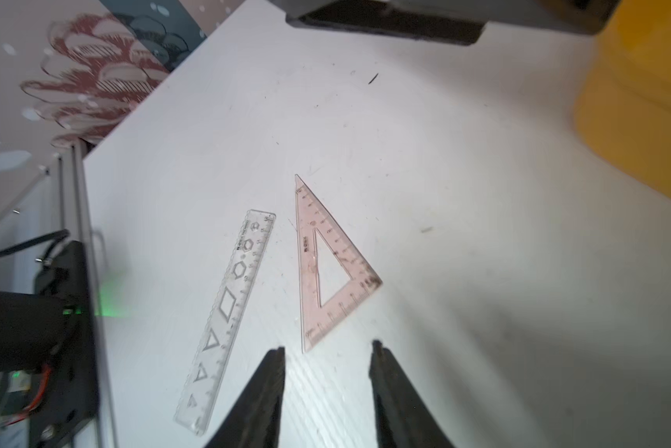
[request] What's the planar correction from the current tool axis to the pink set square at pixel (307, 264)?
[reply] 0.6 in to the left, 1.3 in down
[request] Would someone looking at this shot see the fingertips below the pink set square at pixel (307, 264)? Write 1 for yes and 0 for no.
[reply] 1
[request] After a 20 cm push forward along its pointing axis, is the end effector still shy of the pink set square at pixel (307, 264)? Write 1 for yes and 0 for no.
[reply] 0
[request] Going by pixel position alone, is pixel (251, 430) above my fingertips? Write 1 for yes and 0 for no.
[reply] 0
